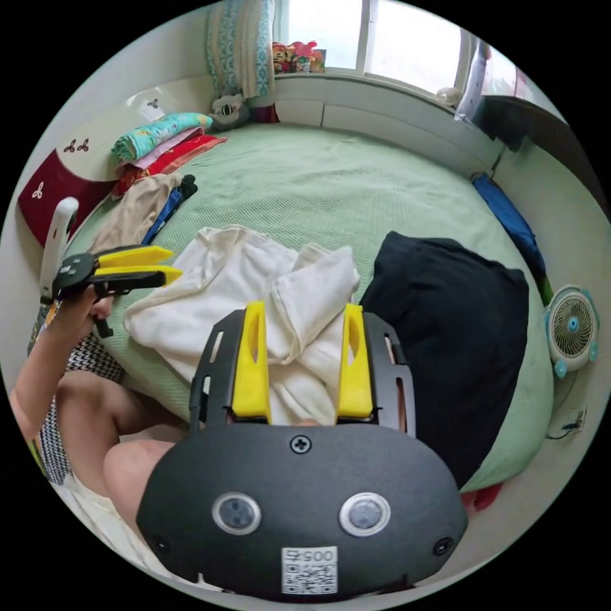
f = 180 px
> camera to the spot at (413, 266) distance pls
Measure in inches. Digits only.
8.9
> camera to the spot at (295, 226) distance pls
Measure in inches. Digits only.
13.6
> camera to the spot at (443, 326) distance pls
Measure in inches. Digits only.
6.8
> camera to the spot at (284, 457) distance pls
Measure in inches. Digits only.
1.6
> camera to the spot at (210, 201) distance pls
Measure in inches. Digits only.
15.4
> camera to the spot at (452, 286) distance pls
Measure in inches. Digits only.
7.5
